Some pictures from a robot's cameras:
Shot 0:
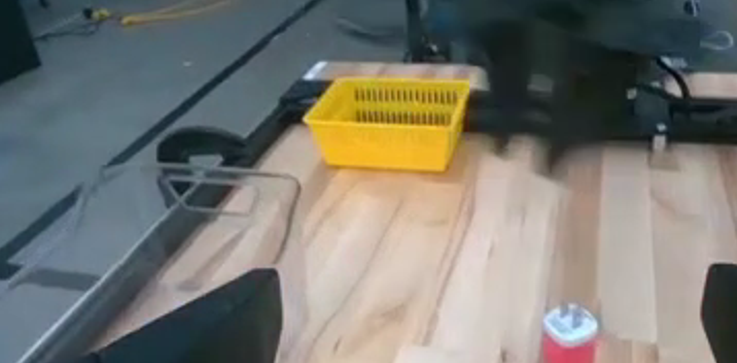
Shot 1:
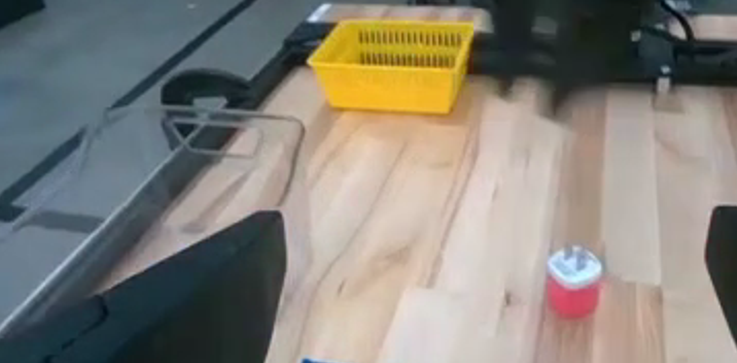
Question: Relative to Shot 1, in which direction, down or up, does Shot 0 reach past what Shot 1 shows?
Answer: Up.

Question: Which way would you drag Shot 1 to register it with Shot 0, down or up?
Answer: Down.

